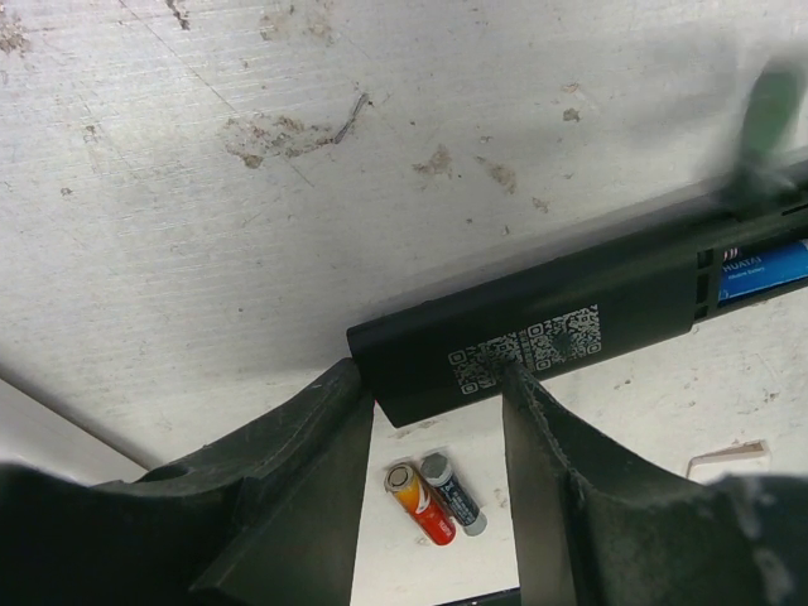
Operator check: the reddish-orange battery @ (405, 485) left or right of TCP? left
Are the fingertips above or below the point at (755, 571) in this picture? above
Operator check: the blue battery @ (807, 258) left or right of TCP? right
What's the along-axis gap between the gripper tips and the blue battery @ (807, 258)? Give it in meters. 0.021 m
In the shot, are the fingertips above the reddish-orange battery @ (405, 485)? yes
